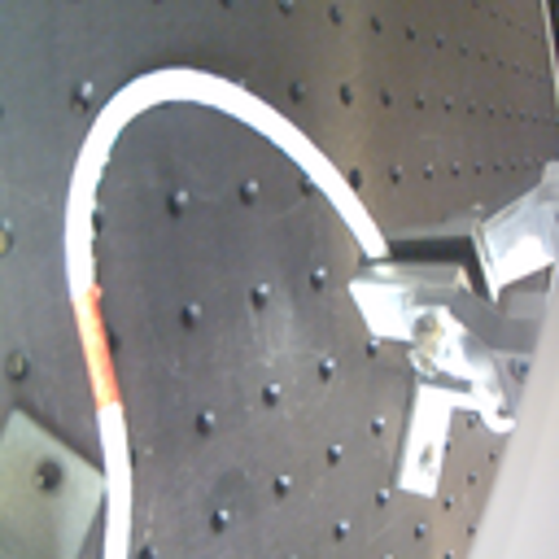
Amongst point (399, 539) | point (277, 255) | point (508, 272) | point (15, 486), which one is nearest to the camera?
point (15, 486)

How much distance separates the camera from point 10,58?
0.326 feet

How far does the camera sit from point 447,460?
0.689ft

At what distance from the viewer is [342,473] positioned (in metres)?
0.166

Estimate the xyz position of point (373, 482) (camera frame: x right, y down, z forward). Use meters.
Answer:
(0.039, 0.060, 0.177)

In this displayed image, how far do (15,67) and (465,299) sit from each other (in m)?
0.119

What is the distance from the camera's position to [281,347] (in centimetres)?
14.9

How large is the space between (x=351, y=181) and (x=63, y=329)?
0.365ft

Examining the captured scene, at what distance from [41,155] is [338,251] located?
0.101 m

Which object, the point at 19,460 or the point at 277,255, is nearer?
the point at 19,460

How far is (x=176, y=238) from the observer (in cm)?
12.8

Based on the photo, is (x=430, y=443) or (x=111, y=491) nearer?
(x=111, y=491)

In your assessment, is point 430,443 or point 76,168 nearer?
point 76,168

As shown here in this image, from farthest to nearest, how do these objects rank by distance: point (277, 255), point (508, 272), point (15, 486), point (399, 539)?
point (399, 539) > point (277, 255) > point (508, 272) > point (15, 486)

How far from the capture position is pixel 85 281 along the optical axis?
109 millimetres

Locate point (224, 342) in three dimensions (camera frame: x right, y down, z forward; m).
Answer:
(-0.015, 0.013, 0.137)

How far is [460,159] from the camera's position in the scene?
8.54 inches

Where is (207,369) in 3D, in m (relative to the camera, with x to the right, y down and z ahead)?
(-0.020, 0.019, 0.133)

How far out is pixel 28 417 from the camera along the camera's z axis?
0.102 meters

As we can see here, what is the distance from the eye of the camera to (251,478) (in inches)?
5.59

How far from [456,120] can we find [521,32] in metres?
0.122

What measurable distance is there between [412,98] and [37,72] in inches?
5.98

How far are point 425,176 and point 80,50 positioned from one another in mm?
151
